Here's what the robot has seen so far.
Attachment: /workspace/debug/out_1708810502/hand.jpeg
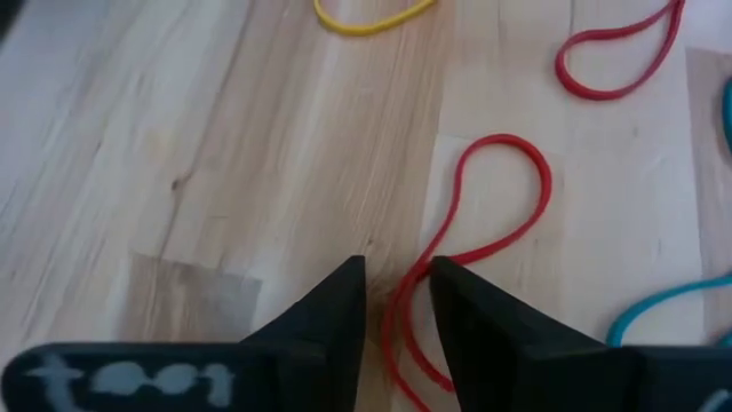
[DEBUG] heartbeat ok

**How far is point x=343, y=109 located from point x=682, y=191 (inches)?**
4.2 inches

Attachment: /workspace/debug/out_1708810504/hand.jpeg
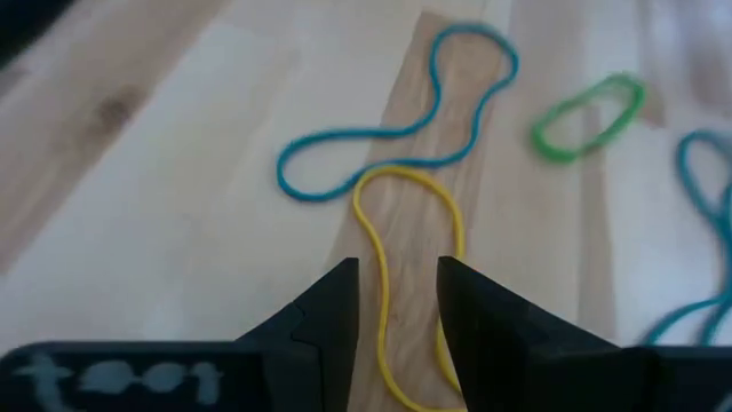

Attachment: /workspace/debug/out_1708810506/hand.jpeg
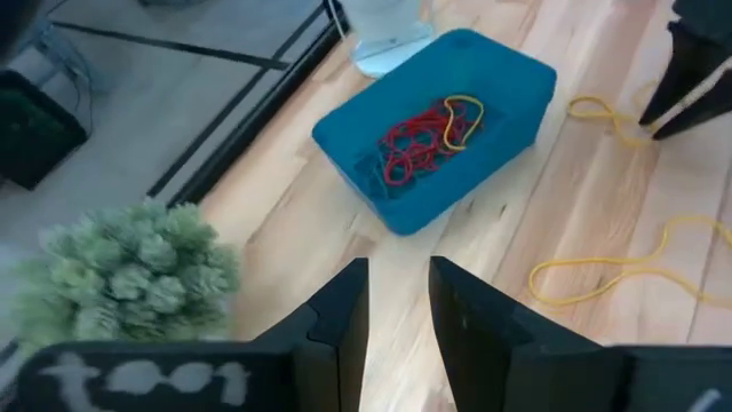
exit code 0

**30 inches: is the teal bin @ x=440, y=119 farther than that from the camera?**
No

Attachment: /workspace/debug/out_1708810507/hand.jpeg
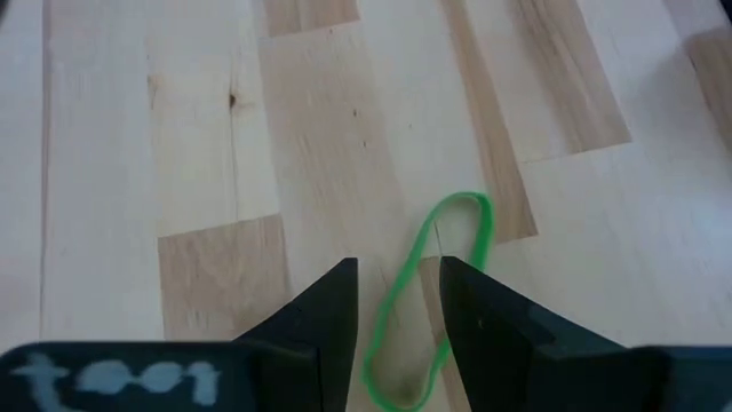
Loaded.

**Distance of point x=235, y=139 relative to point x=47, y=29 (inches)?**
4.0 inches

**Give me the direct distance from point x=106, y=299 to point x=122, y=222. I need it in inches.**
1.1 inches

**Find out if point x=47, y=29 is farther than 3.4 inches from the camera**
Yes

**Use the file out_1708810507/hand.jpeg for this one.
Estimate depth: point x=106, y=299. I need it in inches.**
5.1 inches

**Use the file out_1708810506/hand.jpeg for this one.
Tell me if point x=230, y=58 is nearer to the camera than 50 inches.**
No

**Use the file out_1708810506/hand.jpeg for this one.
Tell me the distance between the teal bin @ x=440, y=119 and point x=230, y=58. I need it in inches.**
93.3 inches

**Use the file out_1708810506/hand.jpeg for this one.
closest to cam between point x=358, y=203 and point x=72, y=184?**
Point x=358, y=203

